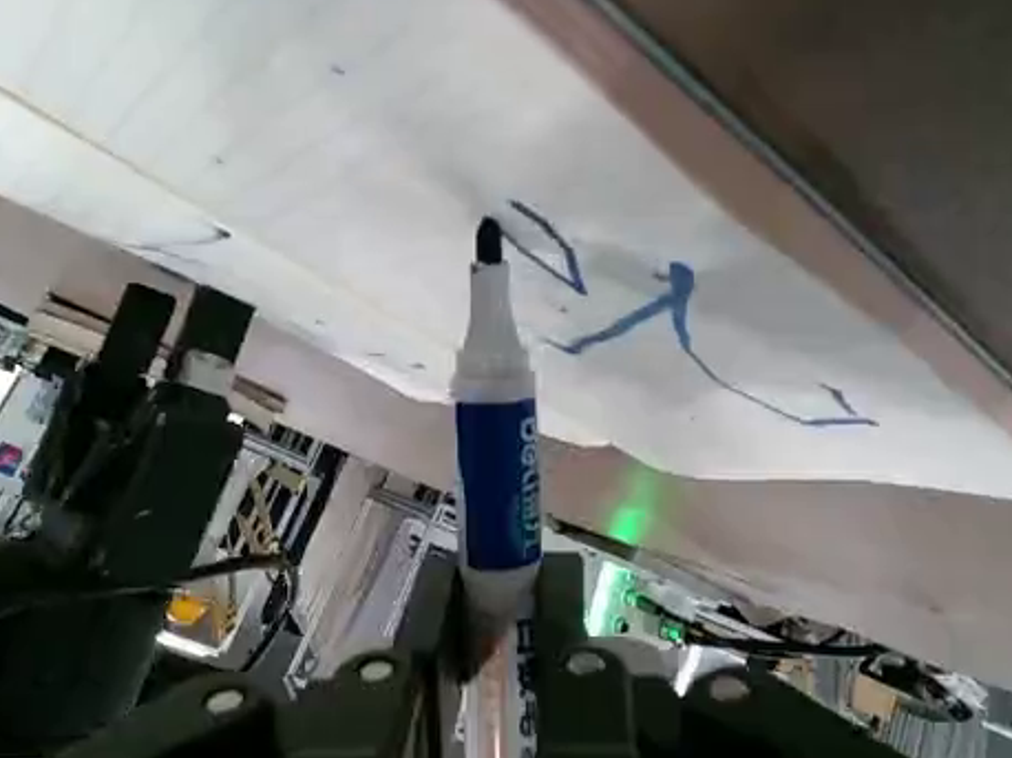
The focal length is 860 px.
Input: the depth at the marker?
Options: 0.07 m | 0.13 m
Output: 0.13 m
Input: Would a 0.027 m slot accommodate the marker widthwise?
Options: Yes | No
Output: Yes
